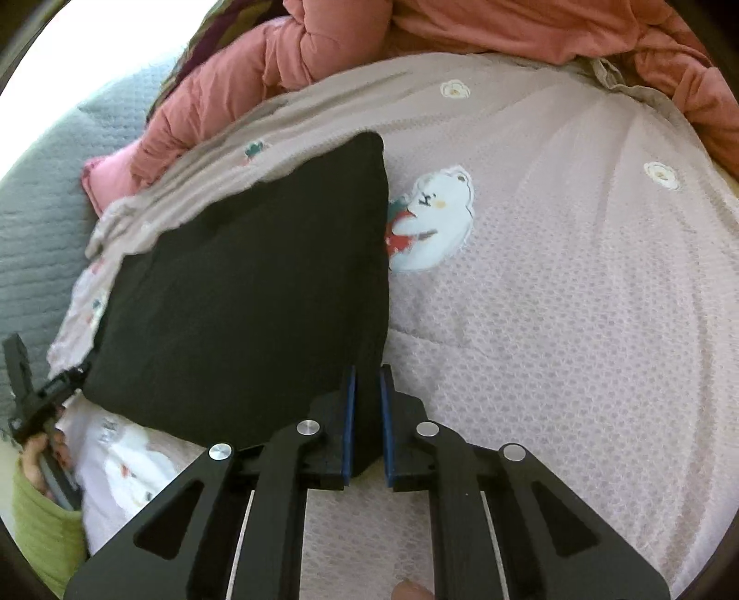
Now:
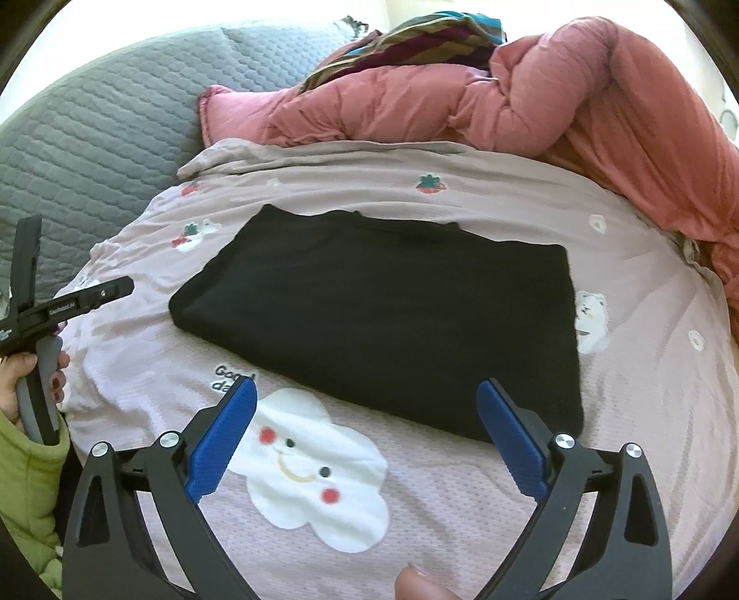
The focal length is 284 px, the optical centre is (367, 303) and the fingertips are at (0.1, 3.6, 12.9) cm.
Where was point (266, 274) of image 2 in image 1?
[114, 325]
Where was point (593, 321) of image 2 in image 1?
[446, 209]
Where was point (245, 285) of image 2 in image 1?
[104, 342]
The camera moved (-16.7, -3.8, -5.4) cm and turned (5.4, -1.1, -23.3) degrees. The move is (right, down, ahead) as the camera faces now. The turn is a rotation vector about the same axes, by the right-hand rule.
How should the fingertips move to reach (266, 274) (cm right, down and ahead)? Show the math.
In image 1: (114, 325)
Lens distortion: too large to triangulate
Depth ~ 29.0 cm
Right of the camera ~ -10.8 cm
Down from the camera ~ -3.2 cm
From the fingertips = (right, down, depth) - fingertips = (-10.8, -3.2, 29.0) - (0.1, 3.6, 12.9) = (-10.9, -6.8, 16.1) cm
Between the fingers? no
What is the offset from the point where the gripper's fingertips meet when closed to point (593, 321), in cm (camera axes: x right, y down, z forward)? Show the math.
In image 1: (446, 209)
Lens distortion: too large to triangulate
Depth ~ 22.8 cm
Right of the camera ~ 23.8 cm
Down from the camera ~ 1.8 cm
From the fingertips = (right, down, depth) - fingertips = (23.8, 1.8, 22.8) - (0.1, 3.6, 12.9) = (23.7, -1.8, 9.9) cm
Between the fingers? no
